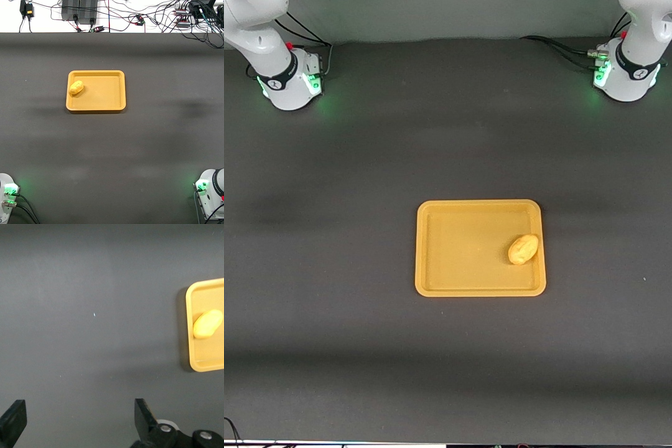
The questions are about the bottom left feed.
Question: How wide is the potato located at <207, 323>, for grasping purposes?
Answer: 5.7 cm.

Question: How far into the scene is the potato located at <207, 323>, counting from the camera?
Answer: 50.0 cm.

